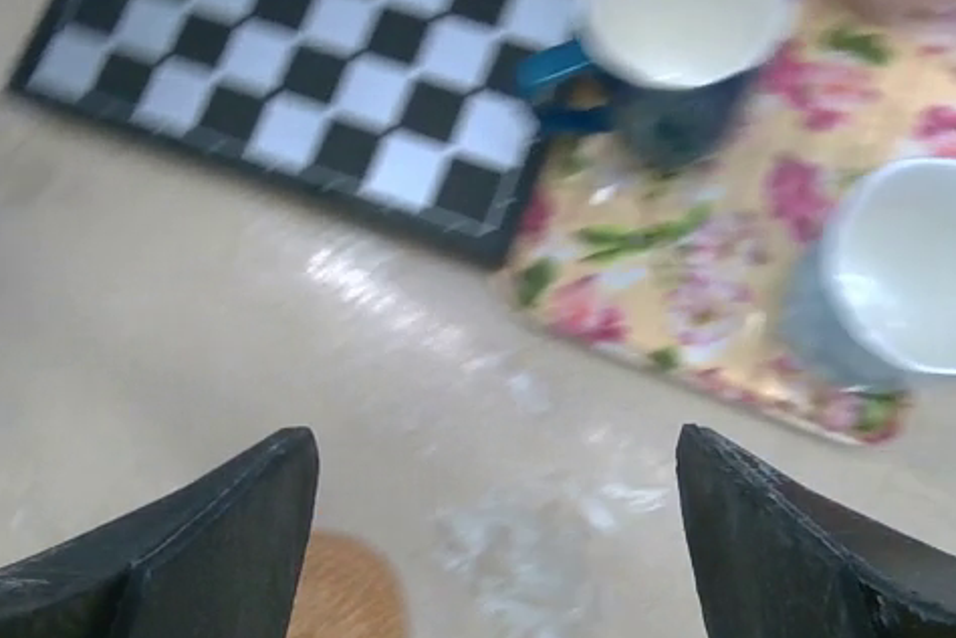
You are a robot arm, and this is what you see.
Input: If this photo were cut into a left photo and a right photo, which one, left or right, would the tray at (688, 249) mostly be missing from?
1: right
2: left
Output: 2
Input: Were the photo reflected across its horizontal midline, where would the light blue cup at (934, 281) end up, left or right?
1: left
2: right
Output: 2
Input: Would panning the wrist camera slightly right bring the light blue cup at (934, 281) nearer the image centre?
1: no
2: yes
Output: 2
